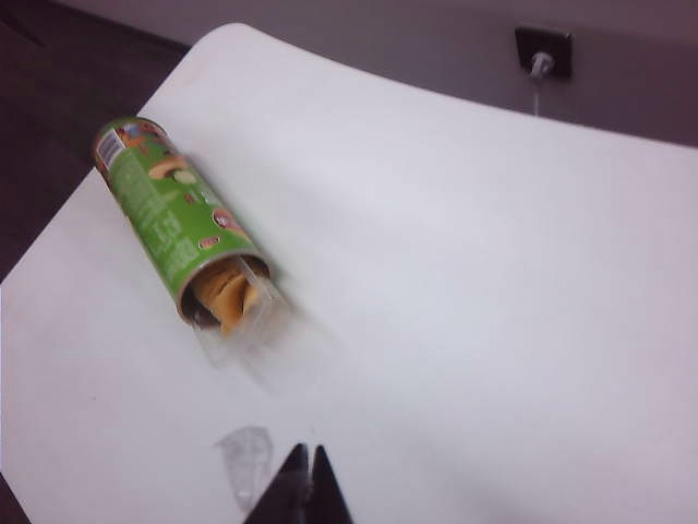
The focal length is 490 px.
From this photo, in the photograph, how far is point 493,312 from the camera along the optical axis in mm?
303

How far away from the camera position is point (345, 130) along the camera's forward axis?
1.377 feet

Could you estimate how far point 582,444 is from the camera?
255 millimetres

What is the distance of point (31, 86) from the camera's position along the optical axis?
199.8cm

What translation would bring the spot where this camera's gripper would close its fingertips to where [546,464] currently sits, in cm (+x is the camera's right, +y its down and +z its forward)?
(10.8, 6.8, 16.2)

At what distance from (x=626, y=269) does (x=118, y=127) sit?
39.3 centimetres

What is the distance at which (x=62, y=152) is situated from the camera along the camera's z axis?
67.16 inches

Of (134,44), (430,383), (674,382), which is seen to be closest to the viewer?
(674,382)

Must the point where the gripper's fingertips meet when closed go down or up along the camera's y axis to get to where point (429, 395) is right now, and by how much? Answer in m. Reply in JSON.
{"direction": "down", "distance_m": 0.043}

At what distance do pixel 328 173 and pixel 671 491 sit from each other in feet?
0.992

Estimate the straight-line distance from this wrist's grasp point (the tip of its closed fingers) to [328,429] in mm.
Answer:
223

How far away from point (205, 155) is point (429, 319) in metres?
0.282

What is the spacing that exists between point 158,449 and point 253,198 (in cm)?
20.6

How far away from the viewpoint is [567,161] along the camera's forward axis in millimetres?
330

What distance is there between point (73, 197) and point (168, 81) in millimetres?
162

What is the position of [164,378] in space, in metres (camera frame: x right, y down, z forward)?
(-0.143, 0.088, 0.372)

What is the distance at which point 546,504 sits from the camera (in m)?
0.250

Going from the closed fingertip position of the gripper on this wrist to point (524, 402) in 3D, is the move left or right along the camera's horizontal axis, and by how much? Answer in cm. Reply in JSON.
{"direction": "right", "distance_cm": 10.2}

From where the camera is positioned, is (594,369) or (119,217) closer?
(594,369)

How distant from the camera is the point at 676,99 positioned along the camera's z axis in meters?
0.679

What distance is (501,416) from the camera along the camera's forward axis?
276 mm

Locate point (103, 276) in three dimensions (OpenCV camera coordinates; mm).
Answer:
(-227, 15, 448)

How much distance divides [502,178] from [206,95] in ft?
1.077

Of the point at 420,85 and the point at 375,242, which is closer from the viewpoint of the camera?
the point at 375,242

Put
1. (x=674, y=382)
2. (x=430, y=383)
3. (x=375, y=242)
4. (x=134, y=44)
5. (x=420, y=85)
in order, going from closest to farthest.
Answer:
(x=674, y=382), (x=430, y=383), (x=375, y=242), (x=420, y=85), (x=134, y=44)

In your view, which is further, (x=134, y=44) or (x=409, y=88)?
(x=134, y=44)

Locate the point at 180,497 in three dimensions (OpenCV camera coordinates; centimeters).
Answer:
(-11.4, 15.4, 32.5)
